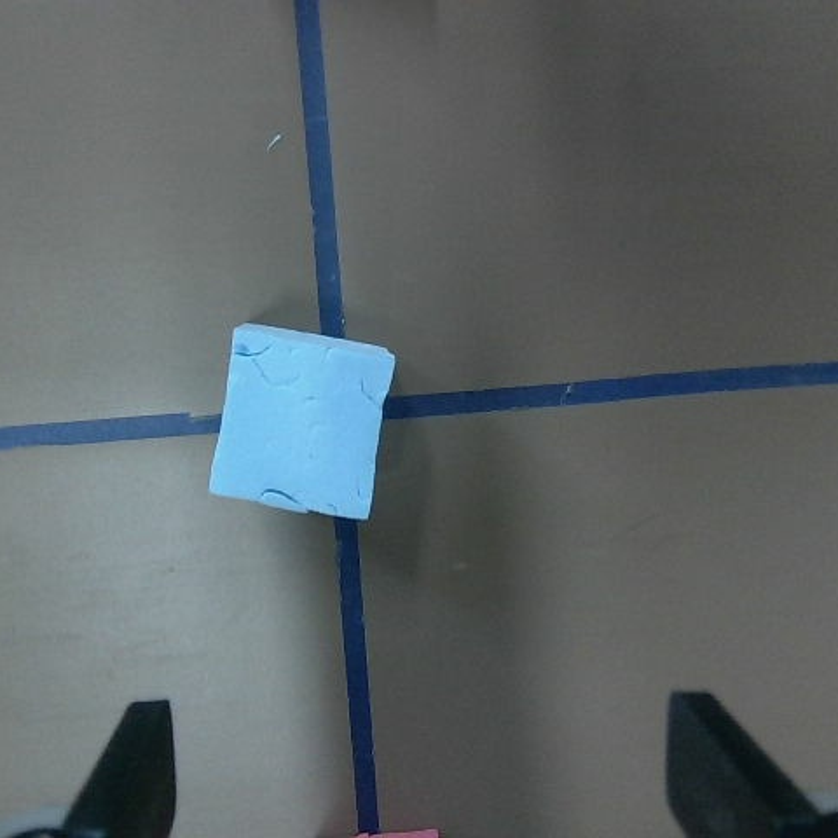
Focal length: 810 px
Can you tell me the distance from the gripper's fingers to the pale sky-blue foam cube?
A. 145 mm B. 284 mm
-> A
